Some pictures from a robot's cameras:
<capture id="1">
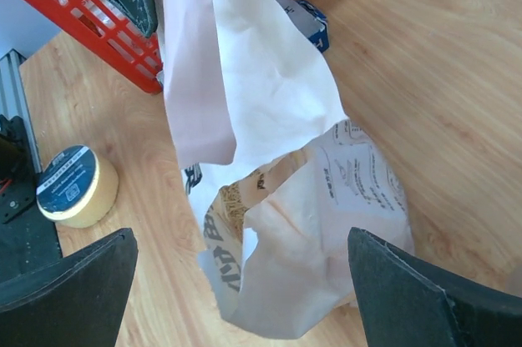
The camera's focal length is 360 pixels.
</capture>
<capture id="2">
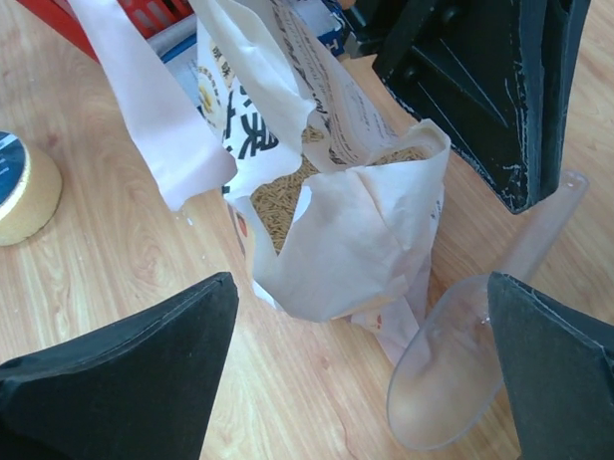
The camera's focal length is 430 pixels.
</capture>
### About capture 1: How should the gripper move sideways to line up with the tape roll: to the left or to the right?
left

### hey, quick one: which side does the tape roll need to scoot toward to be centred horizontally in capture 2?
right

